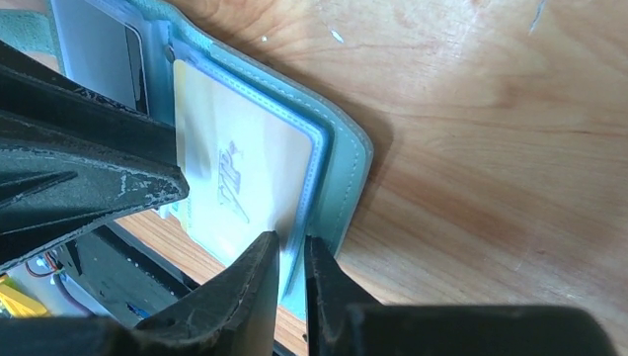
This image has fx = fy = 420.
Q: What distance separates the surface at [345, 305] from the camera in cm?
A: 8 cm
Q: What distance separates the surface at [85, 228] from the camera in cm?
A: 15 cm
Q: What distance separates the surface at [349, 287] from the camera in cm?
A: 9 cm
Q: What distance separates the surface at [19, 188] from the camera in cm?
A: 13 cm
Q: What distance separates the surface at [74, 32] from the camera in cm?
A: 17 cm
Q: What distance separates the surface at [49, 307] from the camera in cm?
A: 62 cm
